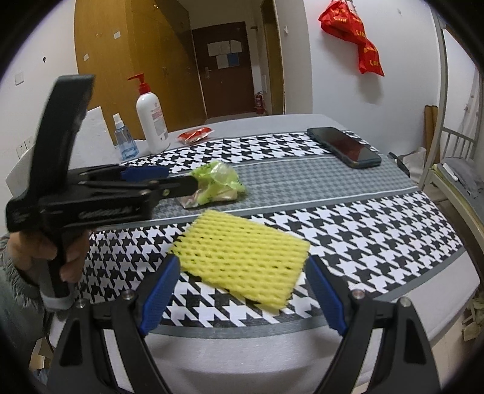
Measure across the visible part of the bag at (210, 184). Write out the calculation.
True span ~ 4.6 cm
Endpoints: (206, 163), (214, 202)
Span in pixels = sqrt((214 - 206)**2 + (202 - 163)**2) = 40 px
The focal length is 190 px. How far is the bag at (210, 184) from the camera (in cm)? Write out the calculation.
Distance from the camera = focal length * true span / span in pixels = 190 * 4.6 / 40 = 21.8 cm
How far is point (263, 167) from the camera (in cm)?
27.4
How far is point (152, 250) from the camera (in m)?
0.179
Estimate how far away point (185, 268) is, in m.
0.150
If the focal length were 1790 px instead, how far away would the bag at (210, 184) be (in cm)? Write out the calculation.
Distance from the camera = focal length * true span / span in pixels = 1790 * 4.6 / 40 = 205.8 cm
